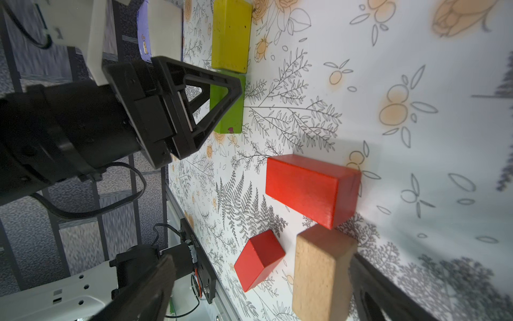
Sideways adjustment for the tan block at (325, 248) (cm)? Digits only. Positive means right. -> +4.0
lateral delta fingertips to the green block at (230, 124)
(in cm) Digits only. Use signs: + is right. -> -3.4
what's the side-to-side gap from the fingers to the red block at (316, 186)
(in cm) Digits only. Positive means right. -> +3.3
Determine if the yellow block at (232, 11) is positioned left of the end effector. -> yes
What's the distance from my viewpoint to the green block at (230, 124) (cm)? Digits only. -> 20.6
Along the direction of approach, how far does the red block at (316, 186) lie ahead of the tips (cm)? Digits only. -> 2.8
